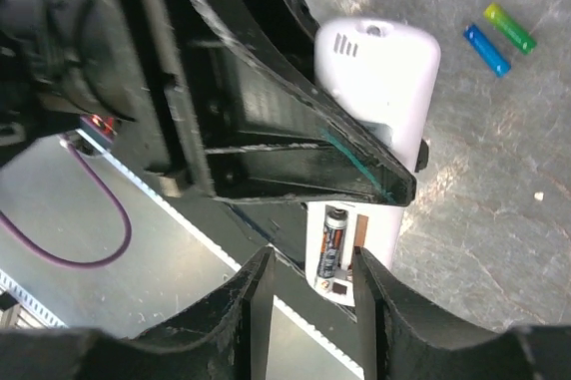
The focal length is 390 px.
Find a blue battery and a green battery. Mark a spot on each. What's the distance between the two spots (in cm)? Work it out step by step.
Blue battery: at (484, 48), depth ≈ 27.7 cm
Green battery: at (495, 15), depth ≈ 26.7 cm
Offset across the image ≈ 1.9 cm
Depth offset = 27.7 − 26.7 = 1.0 cm
Total distance = √(offset across the image² + depth offset²) = √(1.9² + 1.0²) = 2.1 cm
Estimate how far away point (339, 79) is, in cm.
13.8
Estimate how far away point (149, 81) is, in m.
0.139
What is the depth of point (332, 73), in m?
0.139
